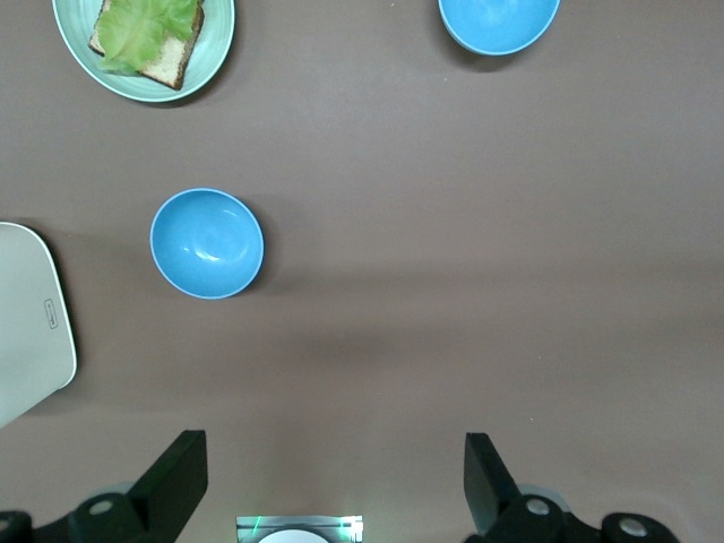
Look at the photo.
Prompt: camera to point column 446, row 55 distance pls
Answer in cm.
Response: ~53.3 centimeters

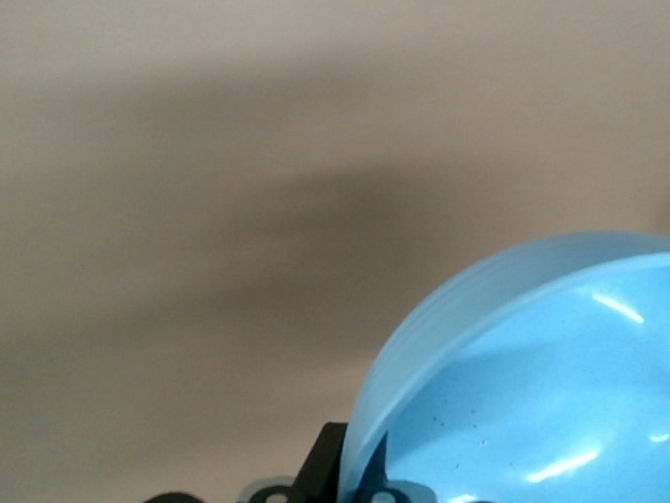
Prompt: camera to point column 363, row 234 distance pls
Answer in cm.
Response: ~38.7 centimeters

